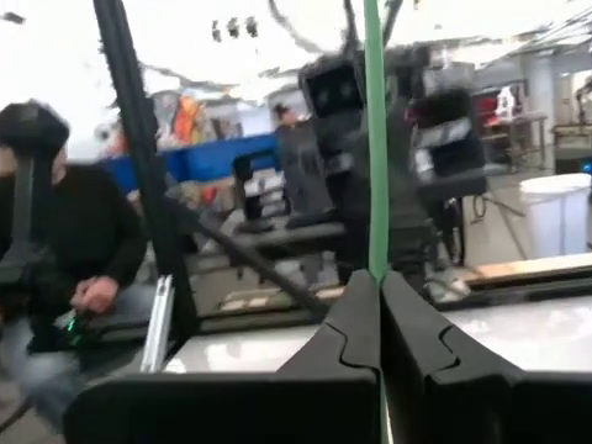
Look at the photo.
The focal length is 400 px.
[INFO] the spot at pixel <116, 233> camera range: 155.5 centimetres.
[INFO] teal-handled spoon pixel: No teal-handled spoon visible.
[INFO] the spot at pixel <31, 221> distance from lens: 71.7 centimetres.
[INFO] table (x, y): <230, 350>
